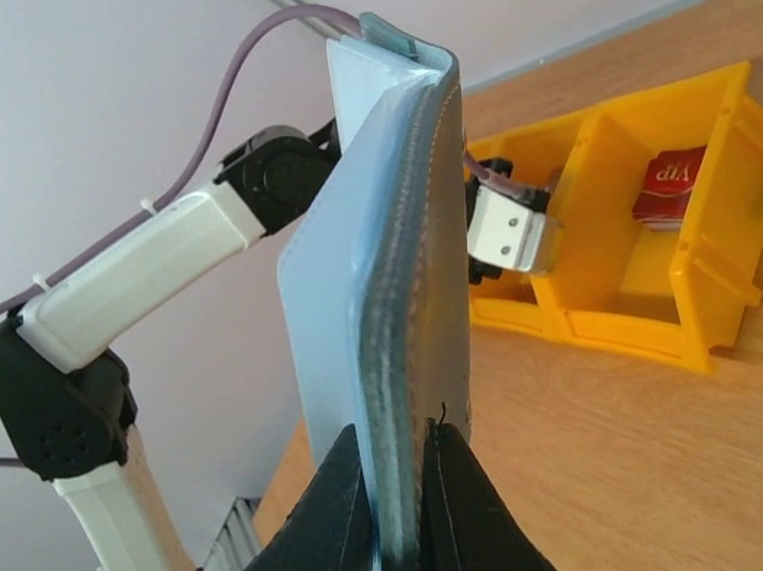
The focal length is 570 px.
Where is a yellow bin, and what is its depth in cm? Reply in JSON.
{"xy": [634, 290], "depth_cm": 42.0}
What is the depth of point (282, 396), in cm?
90.2
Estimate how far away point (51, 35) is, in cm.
75.0
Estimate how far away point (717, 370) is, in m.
0.34
